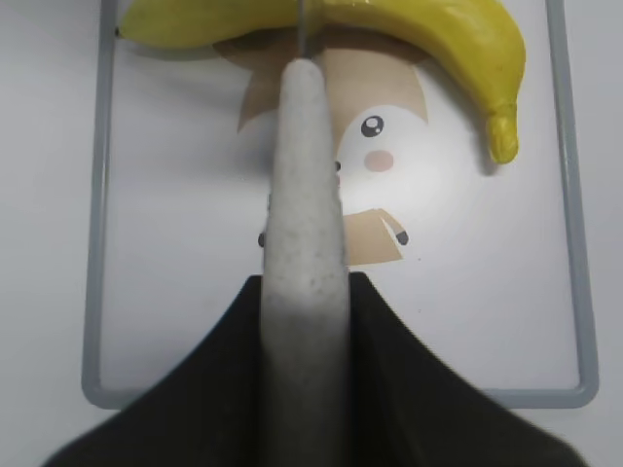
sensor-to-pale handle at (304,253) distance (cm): 9.6
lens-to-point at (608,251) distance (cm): 21.0
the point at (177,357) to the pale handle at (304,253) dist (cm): 14.7
